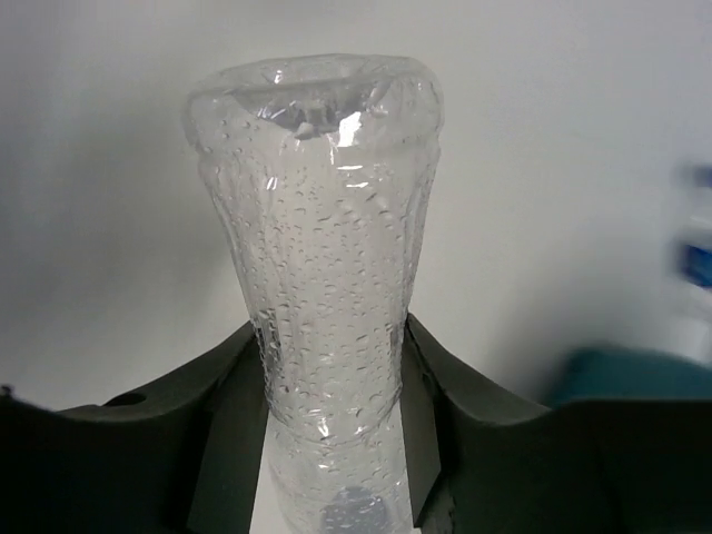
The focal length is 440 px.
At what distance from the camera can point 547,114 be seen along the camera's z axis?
1.147 ft

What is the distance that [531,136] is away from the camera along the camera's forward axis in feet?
1.14

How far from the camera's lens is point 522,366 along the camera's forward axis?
393 mm

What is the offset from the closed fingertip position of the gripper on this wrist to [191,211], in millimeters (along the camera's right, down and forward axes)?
(-91, -53, 108)

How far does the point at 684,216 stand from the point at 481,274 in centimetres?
25.7

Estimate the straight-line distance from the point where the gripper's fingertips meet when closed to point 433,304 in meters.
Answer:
0.20

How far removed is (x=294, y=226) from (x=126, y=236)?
15.7cm

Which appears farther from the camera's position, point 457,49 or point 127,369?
point 457,49

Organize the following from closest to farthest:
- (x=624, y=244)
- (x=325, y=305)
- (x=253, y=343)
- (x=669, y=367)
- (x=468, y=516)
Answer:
(x=468, y=516) < (x=253, y=343) < (x=325, y=305) < (x=669, y=367) < (x=624, y=244)

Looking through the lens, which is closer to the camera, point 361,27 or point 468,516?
point 468,516

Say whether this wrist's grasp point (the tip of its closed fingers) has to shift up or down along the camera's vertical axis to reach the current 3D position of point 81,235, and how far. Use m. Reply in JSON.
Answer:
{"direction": "up", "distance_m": 0.038}

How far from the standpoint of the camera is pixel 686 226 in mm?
441

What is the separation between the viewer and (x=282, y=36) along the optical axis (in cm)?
25.8

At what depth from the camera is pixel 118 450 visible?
48 millimetres

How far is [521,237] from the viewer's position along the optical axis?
36.3cm

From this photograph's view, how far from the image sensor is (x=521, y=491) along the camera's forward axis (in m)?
0.04

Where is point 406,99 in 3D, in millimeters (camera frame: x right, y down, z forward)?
(34, -119, 298)

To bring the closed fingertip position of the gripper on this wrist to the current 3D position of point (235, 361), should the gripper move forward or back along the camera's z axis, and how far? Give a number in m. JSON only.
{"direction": "back", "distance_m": 0.051}

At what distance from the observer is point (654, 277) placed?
44.4 centimetres

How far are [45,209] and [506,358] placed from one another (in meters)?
0.35

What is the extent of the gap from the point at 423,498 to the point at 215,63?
24.8cm

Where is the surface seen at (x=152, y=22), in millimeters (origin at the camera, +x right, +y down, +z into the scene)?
(-109, -135, 231)

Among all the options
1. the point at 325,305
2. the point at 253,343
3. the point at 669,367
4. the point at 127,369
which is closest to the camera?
the point at 253,343

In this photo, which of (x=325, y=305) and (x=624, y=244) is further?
(x=624, y=244)

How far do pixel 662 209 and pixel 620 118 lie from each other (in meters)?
0.11

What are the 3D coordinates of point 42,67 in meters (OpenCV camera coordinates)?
(-0.158, -0.104, 0.217)

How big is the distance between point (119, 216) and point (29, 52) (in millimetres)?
87
